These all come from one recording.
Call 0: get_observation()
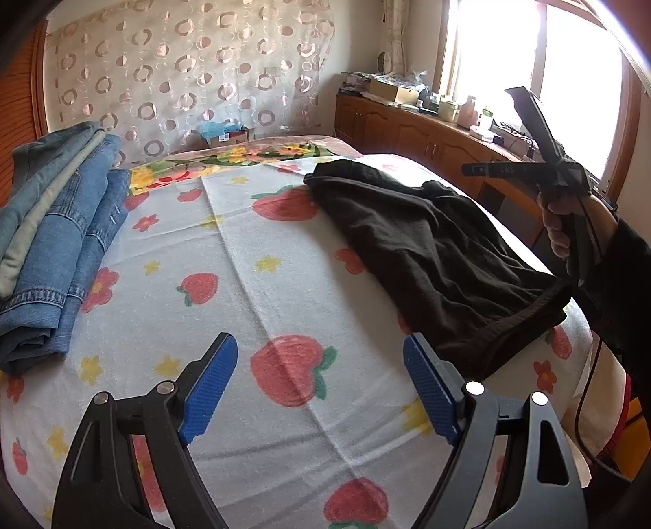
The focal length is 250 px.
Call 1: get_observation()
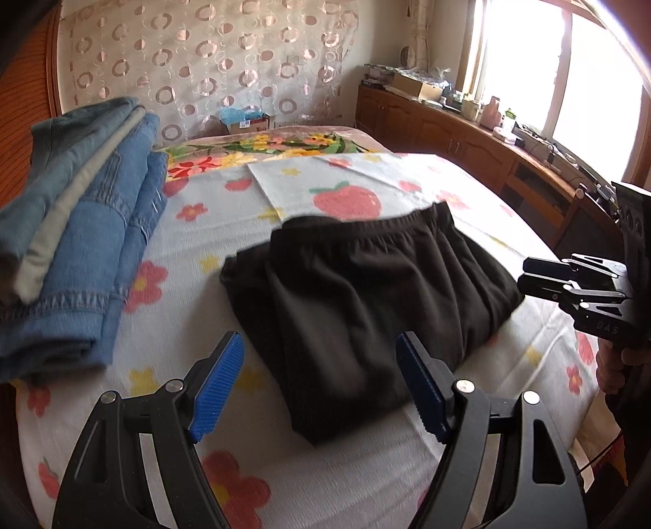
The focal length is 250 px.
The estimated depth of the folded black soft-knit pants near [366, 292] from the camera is 15 cm.
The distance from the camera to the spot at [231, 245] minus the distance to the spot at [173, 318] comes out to 5 cm.
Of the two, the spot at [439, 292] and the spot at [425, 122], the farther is the spot at [425, 122].
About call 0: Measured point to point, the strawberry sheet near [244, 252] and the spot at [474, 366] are 20 cm apart.
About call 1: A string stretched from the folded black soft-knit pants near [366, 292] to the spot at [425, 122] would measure 169 cm.
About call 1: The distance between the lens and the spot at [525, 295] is 17 cm.
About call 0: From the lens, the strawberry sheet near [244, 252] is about 21 cm away.
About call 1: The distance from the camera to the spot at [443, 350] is 13 cm.
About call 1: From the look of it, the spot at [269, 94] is 154 cm from the camera.
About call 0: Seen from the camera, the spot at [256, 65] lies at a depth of 136 cm.
